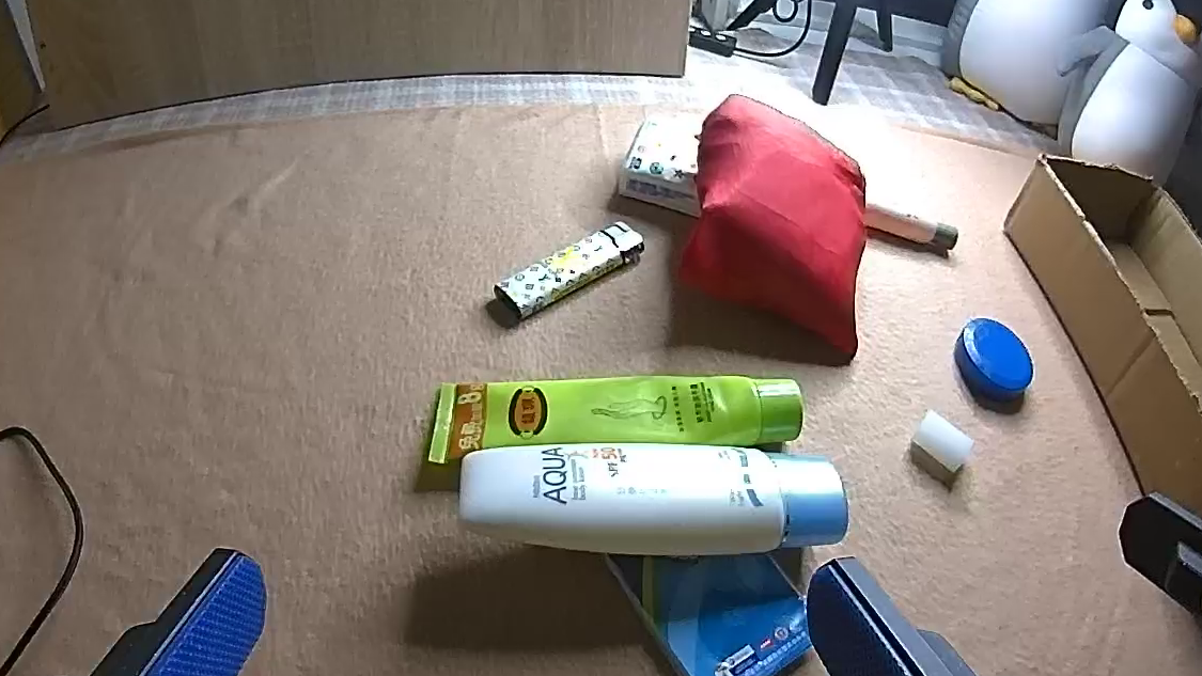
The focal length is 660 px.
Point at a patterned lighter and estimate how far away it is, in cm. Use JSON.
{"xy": [568, 272], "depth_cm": 33.7}
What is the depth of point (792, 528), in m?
0.224
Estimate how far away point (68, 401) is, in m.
0.290
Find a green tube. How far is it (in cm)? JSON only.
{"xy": [621, 411], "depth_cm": 27.9}
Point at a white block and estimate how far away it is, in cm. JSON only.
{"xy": [941, 445], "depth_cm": 27.5}
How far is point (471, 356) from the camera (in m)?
0.316
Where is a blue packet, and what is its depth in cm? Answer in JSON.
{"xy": [721, 622], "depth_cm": 22.8}
